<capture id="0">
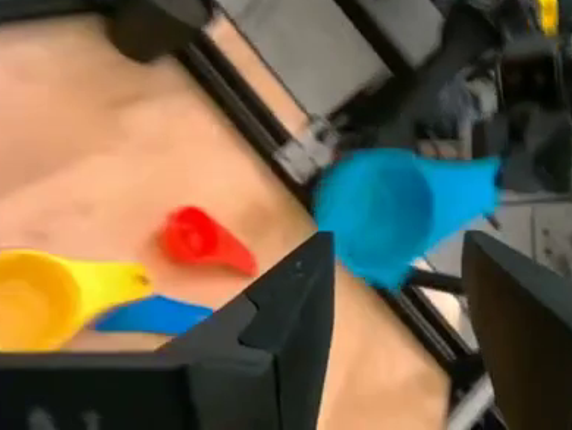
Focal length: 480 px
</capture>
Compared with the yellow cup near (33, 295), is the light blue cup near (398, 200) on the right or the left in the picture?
right
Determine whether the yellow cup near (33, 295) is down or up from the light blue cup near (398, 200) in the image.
down
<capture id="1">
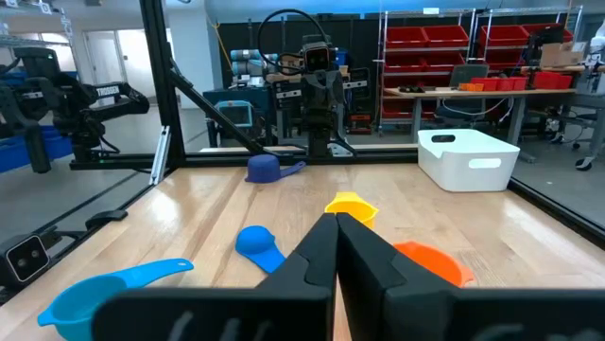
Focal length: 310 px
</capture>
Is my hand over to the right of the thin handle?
Yes.
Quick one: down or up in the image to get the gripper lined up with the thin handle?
down
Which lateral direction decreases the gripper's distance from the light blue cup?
left
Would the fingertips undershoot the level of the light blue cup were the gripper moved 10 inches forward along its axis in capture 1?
No.
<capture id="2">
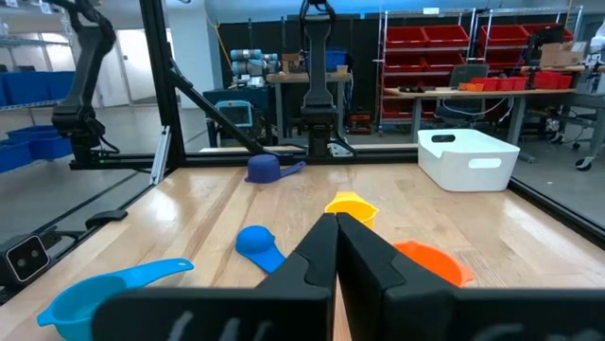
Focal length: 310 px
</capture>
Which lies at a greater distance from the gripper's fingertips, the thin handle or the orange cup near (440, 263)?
thin handle
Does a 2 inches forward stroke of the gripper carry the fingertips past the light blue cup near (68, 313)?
No.
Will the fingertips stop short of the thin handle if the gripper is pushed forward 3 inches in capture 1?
Yes.
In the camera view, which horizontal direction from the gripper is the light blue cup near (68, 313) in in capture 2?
left
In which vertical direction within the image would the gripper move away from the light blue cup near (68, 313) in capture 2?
up
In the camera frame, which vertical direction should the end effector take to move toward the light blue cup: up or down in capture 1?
down
